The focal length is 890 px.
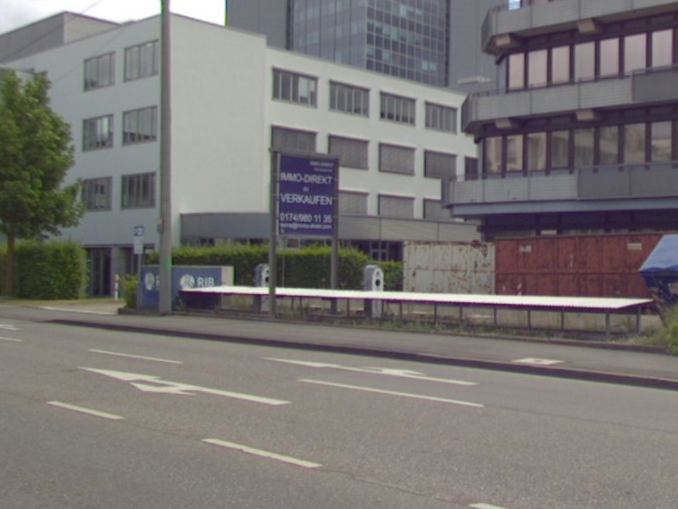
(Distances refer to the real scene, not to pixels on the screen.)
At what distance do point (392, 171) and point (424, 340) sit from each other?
4991 cm

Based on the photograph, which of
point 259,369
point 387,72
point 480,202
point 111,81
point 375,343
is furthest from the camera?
point 387,72

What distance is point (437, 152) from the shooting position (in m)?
68.7

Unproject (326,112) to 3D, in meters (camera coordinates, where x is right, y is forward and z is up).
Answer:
(-0.66, 61.29, 9.37)

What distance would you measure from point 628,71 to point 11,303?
24.2m

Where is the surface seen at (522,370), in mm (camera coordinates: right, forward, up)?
(2708, 12869, -1655)

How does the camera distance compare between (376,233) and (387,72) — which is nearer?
(376,233)

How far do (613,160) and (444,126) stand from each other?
37.0 m

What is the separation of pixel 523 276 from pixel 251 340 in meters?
14.2

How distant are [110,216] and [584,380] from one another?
47.0 metres

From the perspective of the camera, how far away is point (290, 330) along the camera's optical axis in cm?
1902

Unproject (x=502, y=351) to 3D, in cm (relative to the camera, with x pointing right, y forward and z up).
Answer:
(266, 1425, -153)

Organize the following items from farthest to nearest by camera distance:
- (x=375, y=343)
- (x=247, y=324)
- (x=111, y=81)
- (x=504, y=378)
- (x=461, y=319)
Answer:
(x=111, y=81), (x=247, y=324), (x=461, y=319), (x=375, y=343), (x=504, y=378)

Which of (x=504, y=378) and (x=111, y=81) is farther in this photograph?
(x=111, y=81)

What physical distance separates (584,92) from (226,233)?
2184 centimetres

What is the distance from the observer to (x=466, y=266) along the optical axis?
116 ft

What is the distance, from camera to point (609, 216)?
36651 millimetres

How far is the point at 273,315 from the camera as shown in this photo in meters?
22.7

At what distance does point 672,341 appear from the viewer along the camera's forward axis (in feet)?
45.6

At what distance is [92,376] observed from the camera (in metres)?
11.6

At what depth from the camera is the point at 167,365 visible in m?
12.9

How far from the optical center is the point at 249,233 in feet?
159

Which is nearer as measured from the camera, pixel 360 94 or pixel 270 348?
pixel 270 348
